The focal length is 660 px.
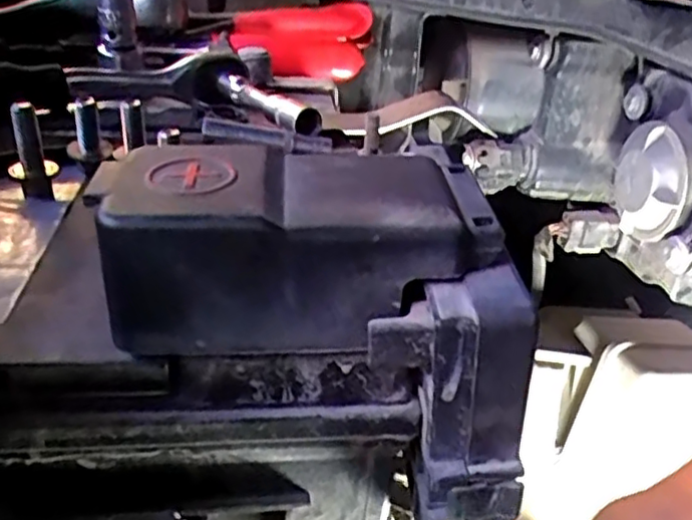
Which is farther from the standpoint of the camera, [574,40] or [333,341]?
[574,40]

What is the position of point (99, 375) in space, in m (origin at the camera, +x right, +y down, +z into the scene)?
(-0.060, 0.028, 0.160)

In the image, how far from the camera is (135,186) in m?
0.15

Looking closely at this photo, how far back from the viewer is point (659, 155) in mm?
426

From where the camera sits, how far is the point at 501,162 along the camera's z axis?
0.49m

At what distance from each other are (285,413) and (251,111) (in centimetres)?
15.7

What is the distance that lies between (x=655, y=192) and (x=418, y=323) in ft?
1.10

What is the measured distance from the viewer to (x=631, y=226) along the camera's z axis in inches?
18.18

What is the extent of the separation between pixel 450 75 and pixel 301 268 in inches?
14.46

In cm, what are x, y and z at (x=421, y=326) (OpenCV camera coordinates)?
(1.8, 1.5, 15.3)

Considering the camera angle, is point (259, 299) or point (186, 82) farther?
point (186, 82)

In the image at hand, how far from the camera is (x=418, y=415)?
17.6cm

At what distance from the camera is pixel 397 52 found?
1.473 feet

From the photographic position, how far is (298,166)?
173 millimetres

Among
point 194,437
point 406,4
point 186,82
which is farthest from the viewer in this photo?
point 406,4

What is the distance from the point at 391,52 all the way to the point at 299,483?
0.34 m

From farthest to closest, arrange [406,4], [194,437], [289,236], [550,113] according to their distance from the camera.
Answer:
[550,113] > [406,4] > [194,437] > [289,236]

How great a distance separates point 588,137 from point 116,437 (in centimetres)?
42.0

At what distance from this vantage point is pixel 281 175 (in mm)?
168

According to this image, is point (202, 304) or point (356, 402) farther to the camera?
point (356, 402)

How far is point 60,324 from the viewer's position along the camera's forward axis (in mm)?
172

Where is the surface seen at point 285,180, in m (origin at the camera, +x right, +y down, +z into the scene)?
(-0.015, -0.020, 0.165)

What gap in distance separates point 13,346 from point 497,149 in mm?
393
